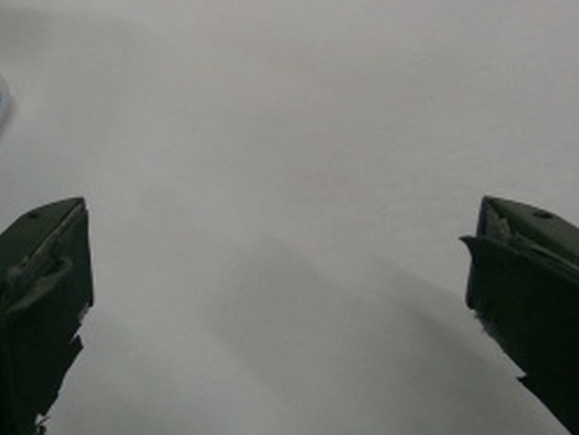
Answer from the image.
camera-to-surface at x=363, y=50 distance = 16.3 centimeters
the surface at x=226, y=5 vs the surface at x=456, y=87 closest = the surface at x=456, y=87
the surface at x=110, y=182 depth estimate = 15.1 centimeters
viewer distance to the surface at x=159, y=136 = 15.6 centimeters
